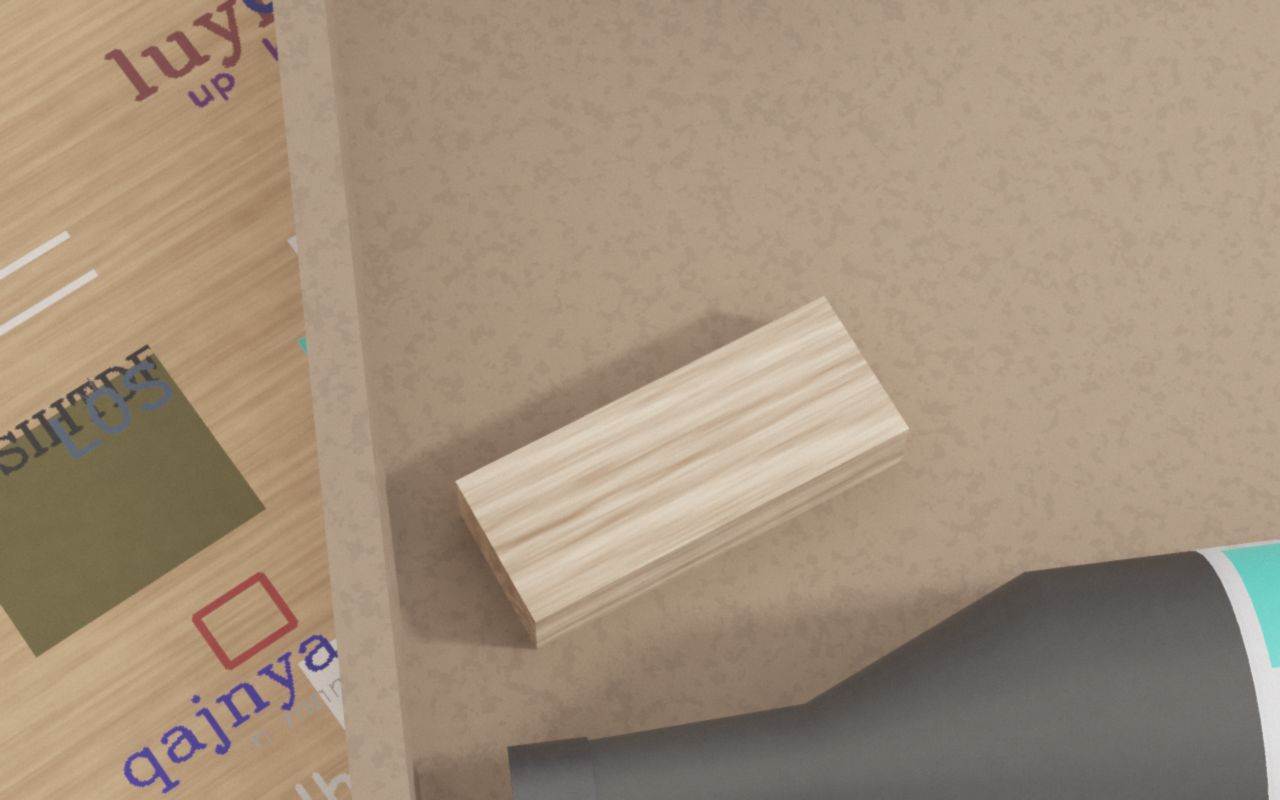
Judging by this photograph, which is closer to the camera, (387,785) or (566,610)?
(387,785)

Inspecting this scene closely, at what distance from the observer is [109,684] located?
0.665 metres

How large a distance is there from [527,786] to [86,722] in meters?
0.121

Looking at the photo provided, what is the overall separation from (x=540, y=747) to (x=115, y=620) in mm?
121

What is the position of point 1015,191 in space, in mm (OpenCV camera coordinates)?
(93, -51, 715)

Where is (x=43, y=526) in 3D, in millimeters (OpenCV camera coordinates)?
(-140, 30, 681)

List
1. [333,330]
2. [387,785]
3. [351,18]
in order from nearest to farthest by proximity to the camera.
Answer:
[387,785]
[333,330]
[351,18]

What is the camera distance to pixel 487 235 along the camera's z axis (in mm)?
709

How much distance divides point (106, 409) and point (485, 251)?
0.099 metres

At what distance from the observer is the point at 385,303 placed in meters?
0.701

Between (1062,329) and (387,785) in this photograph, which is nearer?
(387,785)

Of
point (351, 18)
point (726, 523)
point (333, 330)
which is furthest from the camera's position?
point (351, 18)

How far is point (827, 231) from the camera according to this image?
710mm

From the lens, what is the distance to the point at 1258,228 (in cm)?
71.2

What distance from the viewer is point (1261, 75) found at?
2.392 feet

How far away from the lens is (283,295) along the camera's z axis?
2.314ft

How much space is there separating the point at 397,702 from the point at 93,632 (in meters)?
0.115

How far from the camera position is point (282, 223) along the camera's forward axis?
71.3cm

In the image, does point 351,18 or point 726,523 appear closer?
point 726,523

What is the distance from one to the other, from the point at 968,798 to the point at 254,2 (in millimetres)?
287

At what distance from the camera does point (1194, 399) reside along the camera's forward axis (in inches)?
27.29

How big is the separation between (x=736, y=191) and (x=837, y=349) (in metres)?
0.060

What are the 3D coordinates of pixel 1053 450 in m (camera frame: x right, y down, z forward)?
(0.098, 0.012, 0.688)
